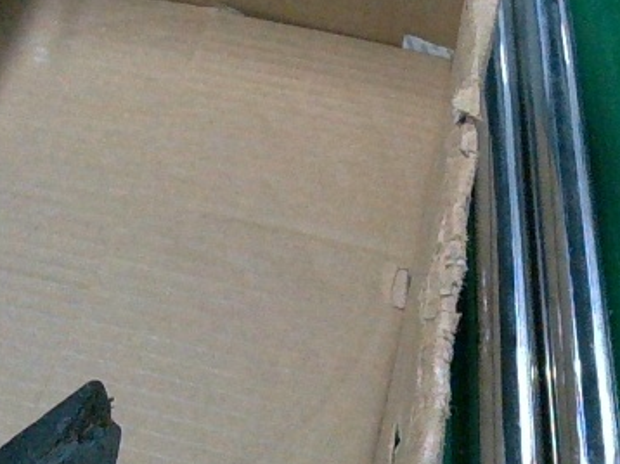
Of pixel 215,404 and pixel 601,132, which has the smaller depth? pixel 215,404
distance from camera to pixel 255,241? 0.349m
the depth at pixel 428,305? 0.119m
what depth is pixel 613,85 at 0.408m
Which of pixel 447,238 or pixel 608,322 is the shorter distance from the camera? pixel 447,238
